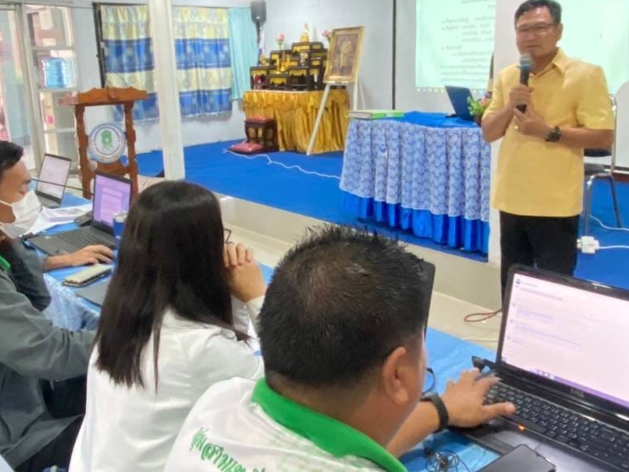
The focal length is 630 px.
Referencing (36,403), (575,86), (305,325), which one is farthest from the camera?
(575,86)

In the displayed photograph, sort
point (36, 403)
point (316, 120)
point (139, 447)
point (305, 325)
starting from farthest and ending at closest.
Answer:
point (316, 120), point (36, 403), point (139, 447), point (305, 325)

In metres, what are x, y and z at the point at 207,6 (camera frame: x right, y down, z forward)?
(-1.48, -3.16, 8.54)

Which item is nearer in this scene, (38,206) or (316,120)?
(38,206)

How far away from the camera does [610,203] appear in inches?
194

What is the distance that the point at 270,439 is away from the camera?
67 centimetres

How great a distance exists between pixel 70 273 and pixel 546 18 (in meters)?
1.86

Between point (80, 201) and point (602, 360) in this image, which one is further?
point (80, 201)

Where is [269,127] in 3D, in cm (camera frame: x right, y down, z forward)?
(-57, -137, 789)

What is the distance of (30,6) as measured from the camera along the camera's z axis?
690 cm

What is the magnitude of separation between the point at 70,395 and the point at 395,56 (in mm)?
6387

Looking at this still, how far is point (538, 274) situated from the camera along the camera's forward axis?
120 cm

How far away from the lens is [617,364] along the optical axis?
3.63 ft

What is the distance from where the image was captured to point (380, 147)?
437cm

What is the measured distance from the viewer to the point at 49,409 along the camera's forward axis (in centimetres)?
186

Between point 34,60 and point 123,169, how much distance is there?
12.5ft

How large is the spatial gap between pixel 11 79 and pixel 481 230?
18.5 feet

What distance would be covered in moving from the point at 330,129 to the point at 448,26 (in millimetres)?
1874

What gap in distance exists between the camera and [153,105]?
27.0 ft

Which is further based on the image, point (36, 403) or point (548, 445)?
point (36, 403)

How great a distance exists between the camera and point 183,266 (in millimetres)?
1187

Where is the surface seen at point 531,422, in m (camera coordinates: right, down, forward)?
(0.39, 0.33, 1.14)

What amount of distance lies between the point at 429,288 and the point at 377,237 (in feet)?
1.33
